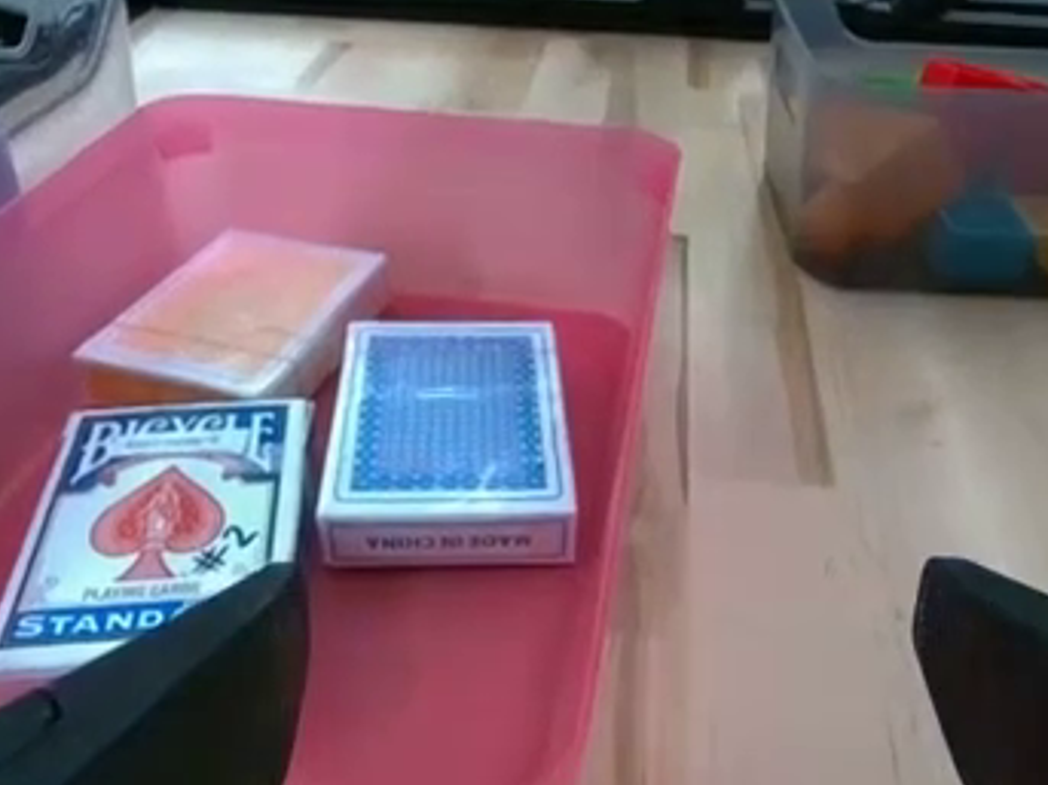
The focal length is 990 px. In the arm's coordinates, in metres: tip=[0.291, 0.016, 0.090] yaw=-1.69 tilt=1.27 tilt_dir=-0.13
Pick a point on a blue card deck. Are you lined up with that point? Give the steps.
Blue card deck: pixel (447, 474)
Where the gripper would land, going straight down: below the picture
Gap right in the picture ≈ -0.032 m
Gap up in the picture ≈ 0.124 m
Picture right, in the arm's axes = (cos(yaw), sin(yaw)) = (cos(-1.69), sin(-1.69)) = (-0.119, -0.993)
Picture up, in the arm's axes = (-sin(yaw), cos(yaw)) = (0.993, -0.119)
Move = gap right × picture right + gap up × picture up = -0.032 × (-0.119, -0.993) + 0.124 × (0.993, -0.119) = (0.127, 0.017) m
Target = tip + move = (0.291, 0.016) + (0.127, 0.017) = (0.418, 0.033) m
Length of the move = √(0.127² + 0.017²) = 0.128 m
Lined up (within 0.02 m)? 0.128 ≥ 0.02, so no
